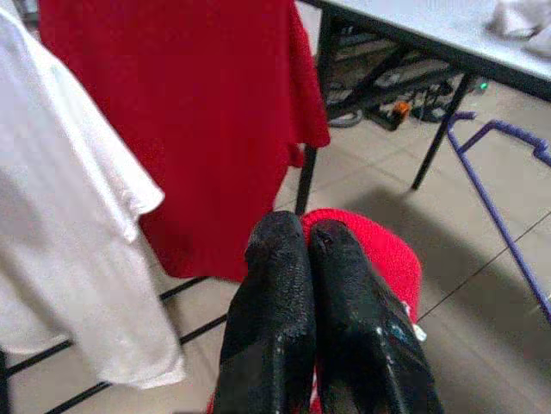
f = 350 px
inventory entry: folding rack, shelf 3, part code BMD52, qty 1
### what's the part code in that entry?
BMD52

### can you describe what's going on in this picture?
two dark gripper fingers point down into the scene, with some fabric right by their tips. a couple of pieces of cloth hang on the left, and a table with a pale top stands at the upper right. there's some clutter on the tiled floor under the table.

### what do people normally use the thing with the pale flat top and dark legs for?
it's for putting things on or working at.

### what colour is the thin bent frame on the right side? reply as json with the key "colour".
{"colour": "purple"}

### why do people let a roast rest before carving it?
resting helps the meat hold onto its juices when it's cut.

### how far away is the red cloth at column 387, row 250 from the spot at column 309, row 60
A straight line from the spot at column 309, row 60 to the red cloth at column 387, row 250 would be 43.5 cm long.

